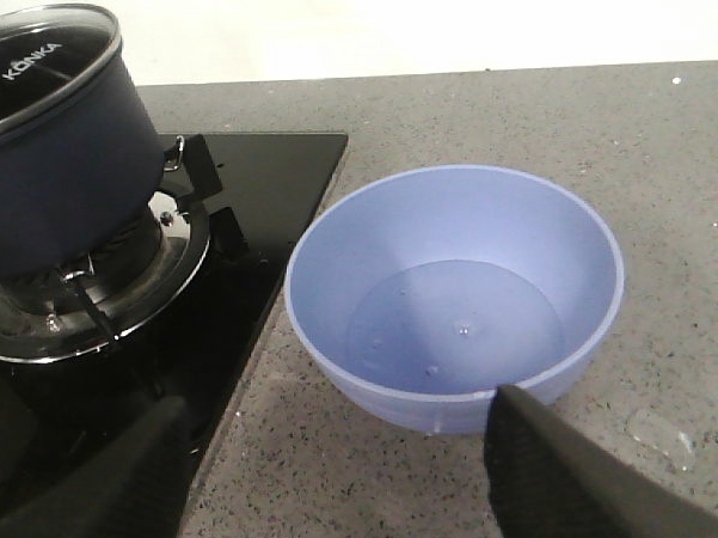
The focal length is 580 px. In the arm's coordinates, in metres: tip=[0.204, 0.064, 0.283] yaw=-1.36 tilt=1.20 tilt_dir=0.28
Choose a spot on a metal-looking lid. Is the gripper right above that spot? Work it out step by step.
Metal-looking lid: at (31, 56)
Spot straight below the gripper: below the image
Offset right in the image ~ -0.154 m
Offset up in the image ~ 0.237 m
Image right, in the arm's axes = (cos(yaw), sin(yaw)) = (cos(-1.36), sin(-1.36)) = (0.209, -0.978)
Image up, in the arm's axes = (-sin(yaw), cos(yaw)) = (0.978, 0.209)
Move = offset right * image right + offset up * image up = -0.154 * (0.209, -0.978) + 0.237 * (0.978, 0.209) = (0.200, 0.200) m
New position = tip + move = (0.204, 0.064) + (0.200, 0.200) = (0.404, 0.264) m
Length of the move = sqrt(0.200**2 + 0.200**2) = 0.283 m
Lined up (within 0.02 m)? 0.283 >= 0.02, so no
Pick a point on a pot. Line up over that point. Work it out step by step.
Pot: at (57, 152)
Spot straight below the gripper: below the image
Offset right in the image ~ -0.142 m
Offset up in the image ~ 0.193 m
Image right, in the arm's axes = (cos(yaw), sin(yaw)) = (cos(-1.36), sin(-1.36)) = (0.209, -0.978)
Image up, in the arm's axes = (-sin(yaw), cos(yaw)) = (0.978, 0.209)
Move = offset right * image right + offset up * image up = -0.142 * (0.209, -0.978) + 0.193 * (0.978, 0.209) = (0.159, 0.179) m
New position = tip + move = (0.204, 0.064) + (0.159, 0.179) = (0.363, 0.243) m
Length of the move = sqrt(0.159**2 + 0.179**2) = 0.239 m
Lined up before the move (within 0.02 m)? 0.239 >= 0.02, so no
